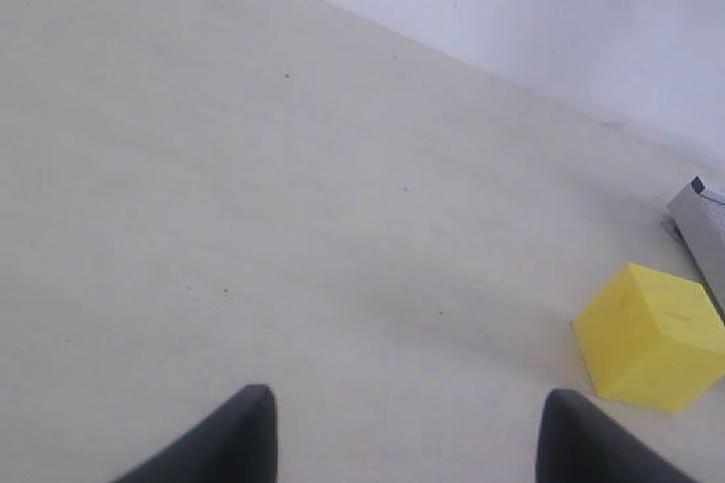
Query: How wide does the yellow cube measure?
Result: It's about 0.091m across.
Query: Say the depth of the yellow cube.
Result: 0.353m from the camera.
